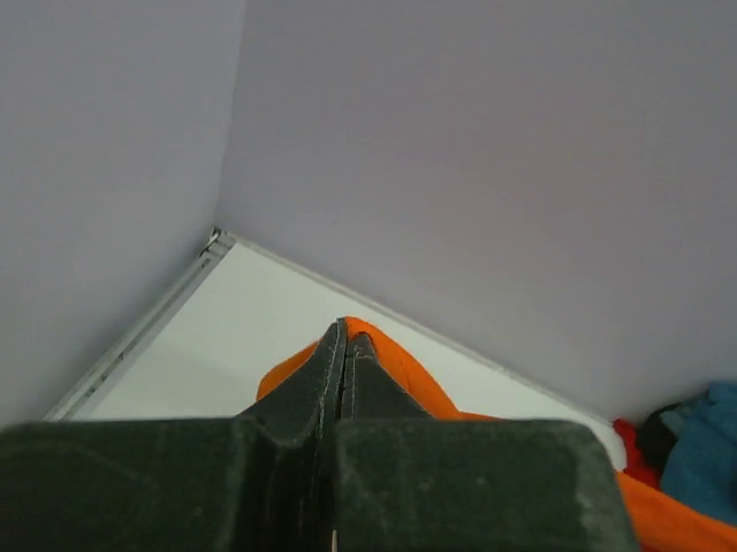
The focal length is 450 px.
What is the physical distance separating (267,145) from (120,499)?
2.417 ft

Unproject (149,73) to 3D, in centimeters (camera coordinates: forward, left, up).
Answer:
(45.8, 22.8, 21.4)

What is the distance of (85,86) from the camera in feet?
1.27

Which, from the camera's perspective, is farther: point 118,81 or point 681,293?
point 681,293

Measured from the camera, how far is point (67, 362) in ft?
1.88

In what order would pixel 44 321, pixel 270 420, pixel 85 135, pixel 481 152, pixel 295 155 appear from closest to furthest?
pixel 270 420 → pixel 85 135 → pixel 44 321 → pixel 481 152 → pixel 295 155

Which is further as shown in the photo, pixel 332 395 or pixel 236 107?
pixel 236 107

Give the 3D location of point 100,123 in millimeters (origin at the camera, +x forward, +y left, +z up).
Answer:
(425, 258, 151)

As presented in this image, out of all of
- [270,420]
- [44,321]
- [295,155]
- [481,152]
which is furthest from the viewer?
[295,155]

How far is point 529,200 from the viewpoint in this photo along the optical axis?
2.133 feet

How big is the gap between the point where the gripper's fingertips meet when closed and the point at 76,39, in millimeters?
373

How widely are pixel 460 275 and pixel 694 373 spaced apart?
1.429ft

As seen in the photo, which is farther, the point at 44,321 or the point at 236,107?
the point at 236,107

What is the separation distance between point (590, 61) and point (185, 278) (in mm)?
674

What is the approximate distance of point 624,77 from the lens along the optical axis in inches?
20.57

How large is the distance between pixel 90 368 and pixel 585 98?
2.440 ft

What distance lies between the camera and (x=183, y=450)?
3.3 centimetres

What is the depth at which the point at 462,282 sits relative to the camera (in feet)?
2.56

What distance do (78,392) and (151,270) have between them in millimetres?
196

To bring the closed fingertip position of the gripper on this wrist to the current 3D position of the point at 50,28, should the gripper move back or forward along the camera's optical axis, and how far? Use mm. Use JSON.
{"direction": "forward", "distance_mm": 178}

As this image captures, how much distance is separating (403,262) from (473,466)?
29.94 inches

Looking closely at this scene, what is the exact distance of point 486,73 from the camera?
1.836 ft

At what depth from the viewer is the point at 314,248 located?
2.708 ft

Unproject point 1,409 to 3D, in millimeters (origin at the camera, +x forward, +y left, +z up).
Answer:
(491, 407, -142)

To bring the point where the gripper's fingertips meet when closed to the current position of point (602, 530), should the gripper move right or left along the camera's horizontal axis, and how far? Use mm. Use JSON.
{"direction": "right", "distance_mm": 22}

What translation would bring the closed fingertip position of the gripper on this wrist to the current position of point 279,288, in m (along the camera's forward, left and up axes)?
(0.660, 0.159, 0.007)

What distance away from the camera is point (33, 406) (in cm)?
54.5
